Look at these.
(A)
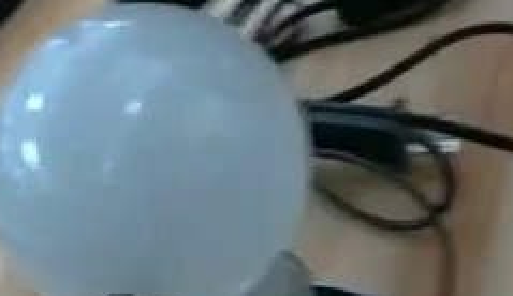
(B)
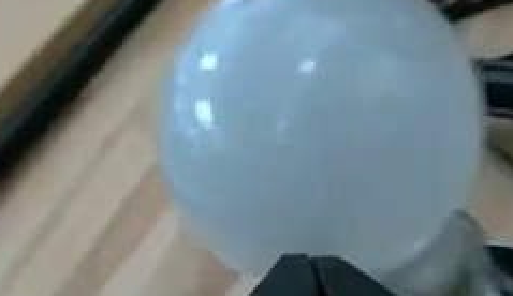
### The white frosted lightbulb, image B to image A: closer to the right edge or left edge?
Left edge

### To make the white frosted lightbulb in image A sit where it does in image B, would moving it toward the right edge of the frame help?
Yes

